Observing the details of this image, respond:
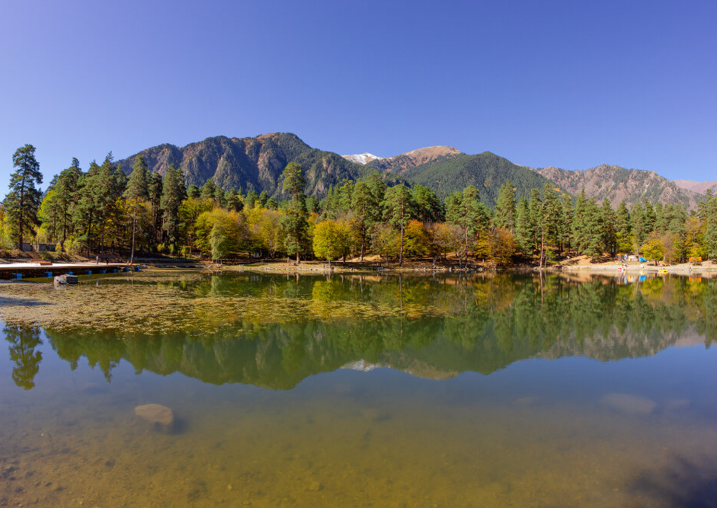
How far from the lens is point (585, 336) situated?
17.6 meters

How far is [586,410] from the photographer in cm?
938

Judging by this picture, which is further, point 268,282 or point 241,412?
point 268,282

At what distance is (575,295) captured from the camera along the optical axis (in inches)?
1346

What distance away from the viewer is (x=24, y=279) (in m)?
35.9

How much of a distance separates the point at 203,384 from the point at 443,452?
22.3 feet

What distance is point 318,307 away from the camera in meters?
24.6

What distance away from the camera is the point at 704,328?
19.4 meters

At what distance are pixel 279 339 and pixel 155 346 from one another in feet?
14.7

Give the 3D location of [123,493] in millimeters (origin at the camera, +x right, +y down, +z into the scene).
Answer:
(-3476, 3563, 5763)

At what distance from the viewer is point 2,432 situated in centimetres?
762

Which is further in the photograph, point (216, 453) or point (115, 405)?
point (115, 405)

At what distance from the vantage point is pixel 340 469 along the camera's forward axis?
658cm

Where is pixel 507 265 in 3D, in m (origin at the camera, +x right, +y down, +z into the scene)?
(31.00, 2.40, 79.80)

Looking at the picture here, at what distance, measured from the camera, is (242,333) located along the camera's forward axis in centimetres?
1643

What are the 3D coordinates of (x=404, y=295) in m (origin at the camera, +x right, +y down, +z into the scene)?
(3.84, 3.51, 32.19)

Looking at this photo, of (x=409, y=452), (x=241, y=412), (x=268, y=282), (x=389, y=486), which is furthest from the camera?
(x=268, y=282)

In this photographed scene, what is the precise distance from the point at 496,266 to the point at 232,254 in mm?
51991

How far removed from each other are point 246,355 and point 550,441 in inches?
373

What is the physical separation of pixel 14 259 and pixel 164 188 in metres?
27.3

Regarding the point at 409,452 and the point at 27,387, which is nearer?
the point at 409,452

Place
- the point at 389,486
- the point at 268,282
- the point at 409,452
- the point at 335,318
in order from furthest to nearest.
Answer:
the point at 268,282 > the point at 335,318 > the point at 409,452 > the point at 389,486

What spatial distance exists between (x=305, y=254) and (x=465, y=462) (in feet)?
218
